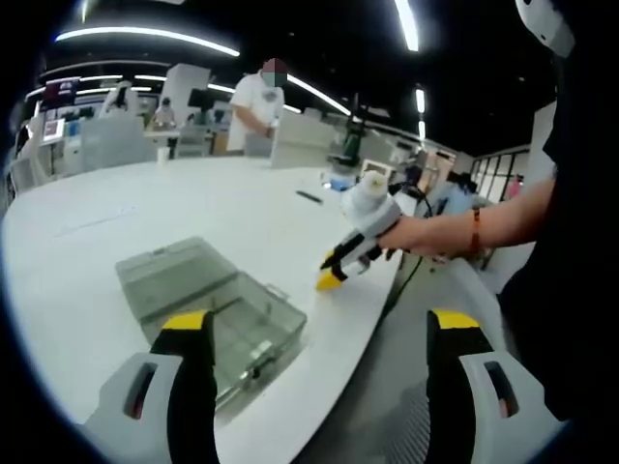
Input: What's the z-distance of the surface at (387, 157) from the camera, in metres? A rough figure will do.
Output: I'd estimate 5.58 metres.
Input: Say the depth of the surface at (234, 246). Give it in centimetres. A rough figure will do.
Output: It's 39 centimetres away.
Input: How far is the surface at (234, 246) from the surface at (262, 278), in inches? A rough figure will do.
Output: It's about 4 inches.
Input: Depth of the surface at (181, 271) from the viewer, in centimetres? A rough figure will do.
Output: That's 26 centimetres.
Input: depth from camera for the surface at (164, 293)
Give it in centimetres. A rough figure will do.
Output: The surface at (164, 293) sits about 21 centimetres away.
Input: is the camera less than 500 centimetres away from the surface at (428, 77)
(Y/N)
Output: Y.
